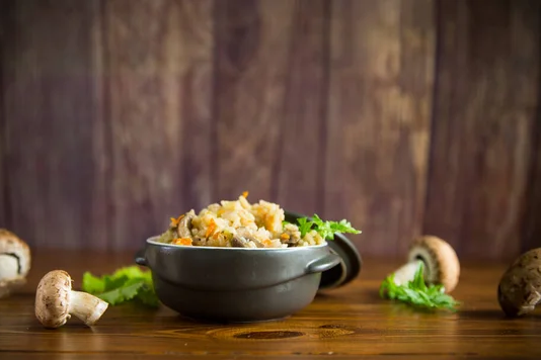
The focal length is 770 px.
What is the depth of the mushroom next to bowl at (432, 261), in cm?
65.3
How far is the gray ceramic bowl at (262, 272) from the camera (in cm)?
51.2
